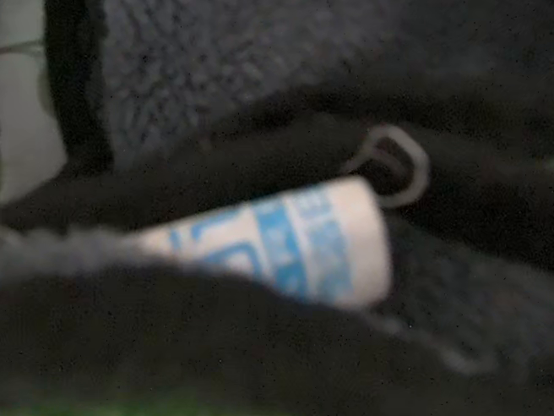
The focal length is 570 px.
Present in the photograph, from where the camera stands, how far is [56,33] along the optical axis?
9.9 cm

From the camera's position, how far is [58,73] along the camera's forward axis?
0.330 feet

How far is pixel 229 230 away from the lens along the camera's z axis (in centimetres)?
7.2

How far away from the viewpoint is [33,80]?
105mm
